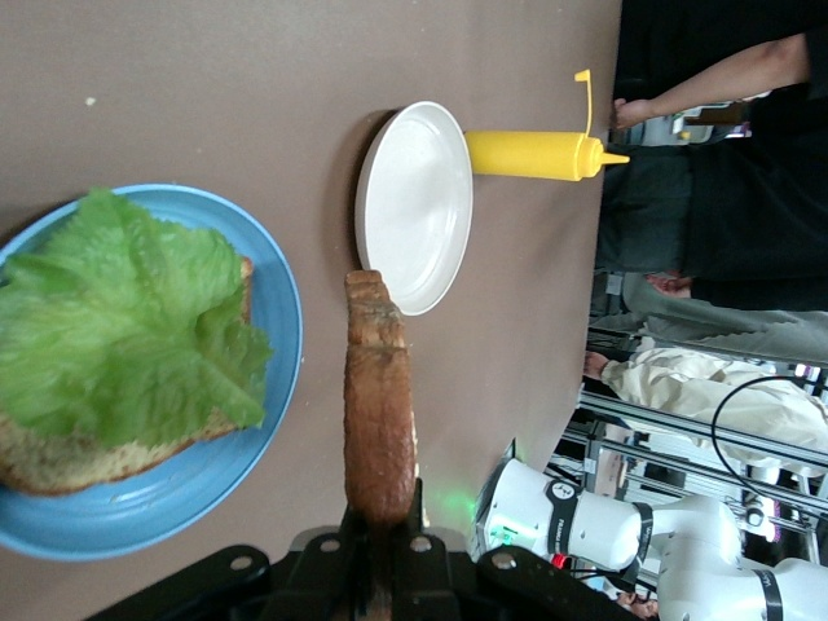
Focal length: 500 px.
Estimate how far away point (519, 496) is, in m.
0.901
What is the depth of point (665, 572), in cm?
78.0
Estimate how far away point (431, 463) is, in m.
0.669
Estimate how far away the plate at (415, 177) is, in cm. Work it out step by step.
Actual span ~ 20.0 cm
Opposite edges: (414, 104), (414, 315)
Apparent span = 315 - 104 = 211 px
Depth = focal length * actual span / apparent span = 500 * 20.0 / 211 = 47.4 cm
